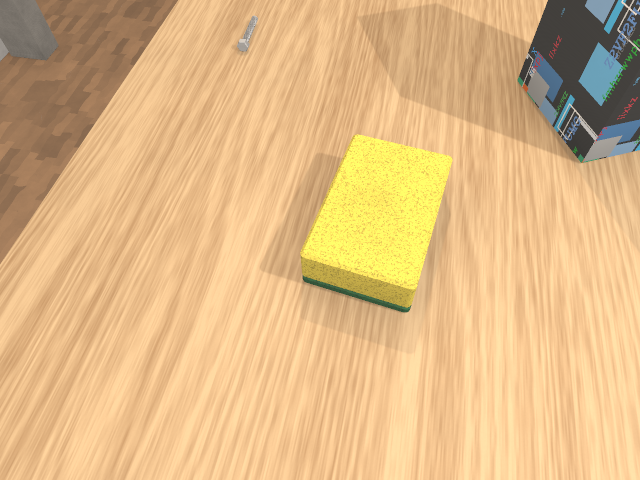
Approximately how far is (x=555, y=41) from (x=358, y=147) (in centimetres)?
16.5

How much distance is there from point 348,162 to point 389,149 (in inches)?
1.14

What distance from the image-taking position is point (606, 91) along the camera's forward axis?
0.307 meters

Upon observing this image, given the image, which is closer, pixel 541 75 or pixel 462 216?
pixel 462 216

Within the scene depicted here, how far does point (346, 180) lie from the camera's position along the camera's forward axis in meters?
0.299

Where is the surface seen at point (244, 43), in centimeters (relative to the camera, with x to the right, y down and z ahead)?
(-6.6, -17.1, 41.9)

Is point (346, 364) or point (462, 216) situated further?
point (462, 216)

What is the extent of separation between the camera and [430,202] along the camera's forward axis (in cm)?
28.8

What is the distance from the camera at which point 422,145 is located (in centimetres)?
35.8

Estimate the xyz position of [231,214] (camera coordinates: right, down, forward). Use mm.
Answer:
(-60, -17, 325)

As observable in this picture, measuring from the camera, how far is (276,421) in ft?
0.817

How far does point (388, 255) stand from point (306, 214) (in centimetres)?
7.8

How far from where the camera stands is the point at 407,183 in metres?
0.296

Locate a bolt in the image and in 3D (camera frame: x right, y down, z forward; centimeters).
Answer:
[247, 35], at (-6.4, -18.2, 42.8)

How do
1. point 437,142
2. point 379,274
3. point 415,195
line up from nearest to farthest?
point 379,274, point 415,195, point 437,142

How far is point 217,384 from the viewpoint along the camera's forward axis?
260 mm

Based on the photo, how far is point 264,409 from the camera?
253 millimetres

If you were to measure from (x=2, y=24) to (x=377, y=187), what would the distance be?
1710 millimetres
